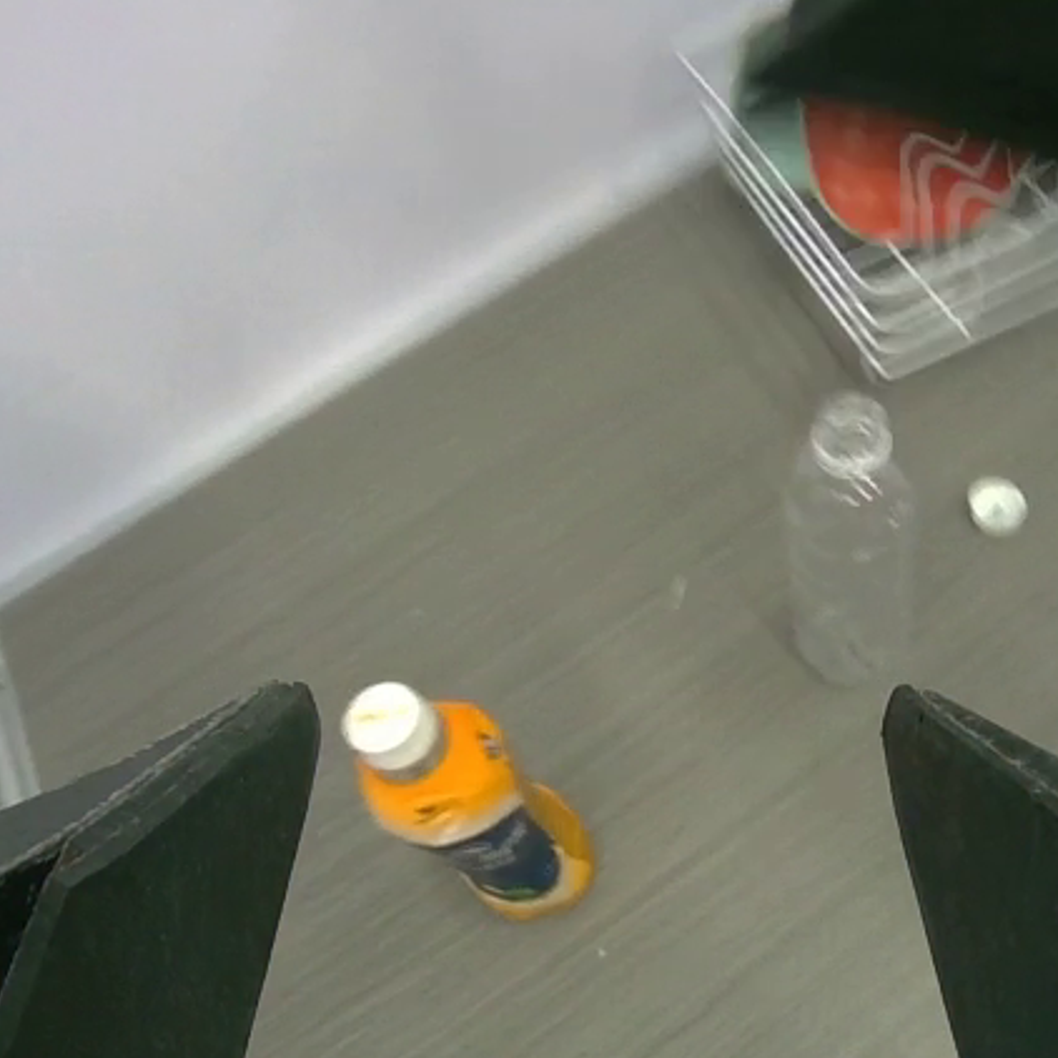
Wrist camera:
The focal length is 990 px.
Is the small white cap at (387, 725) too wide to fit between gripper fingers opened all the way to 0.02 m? Yes.
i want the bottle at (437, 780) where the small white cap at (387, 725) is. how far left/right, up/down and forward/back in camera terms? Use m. 0.016 m left, 0.025 m up, 0.019 m back.
